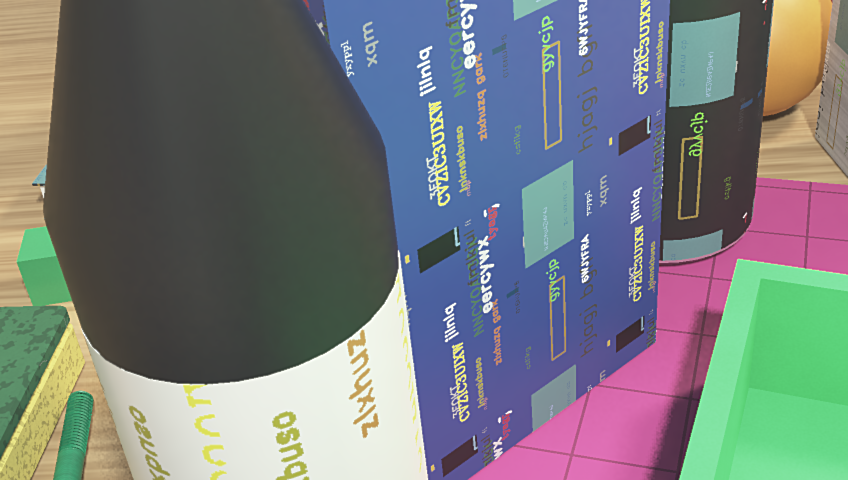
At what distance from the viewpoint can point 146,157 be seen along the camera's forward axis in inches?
6.61

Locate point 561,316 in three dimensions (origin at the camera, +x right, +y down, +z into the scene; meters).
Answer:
(0.038, 0.021, 0.313)

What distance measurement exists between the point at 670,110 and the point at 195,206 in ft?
0.698

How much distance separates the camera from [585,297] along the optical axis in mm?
317

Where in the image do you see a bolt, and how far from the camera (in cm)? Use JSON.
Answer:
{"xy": [74, 437], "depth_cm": 33.0}

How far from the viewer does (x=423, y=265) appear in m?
0.265

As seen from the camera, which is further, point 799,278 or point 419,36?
point 799,278

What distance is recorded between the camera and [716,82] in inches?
13.53

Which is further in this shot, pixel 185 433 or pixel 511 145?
pixel 511 145

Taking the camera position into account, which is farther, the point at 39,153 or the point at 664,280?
the point at 39,153

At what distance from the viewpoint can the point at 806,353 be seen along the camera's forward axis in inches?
12.47

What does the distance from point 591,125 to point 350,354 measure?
4.68 inches

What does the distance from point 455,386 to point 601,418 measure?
0.196 ft

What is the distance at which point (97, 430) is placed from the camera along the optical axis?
34.6 centimetres

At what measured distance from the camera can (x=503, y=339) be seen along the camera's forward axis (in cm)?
29.9

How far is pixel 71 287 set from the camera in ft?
0.620

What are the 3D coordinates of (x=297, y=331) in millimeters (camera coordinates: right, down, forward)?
(-21, 15, 184)
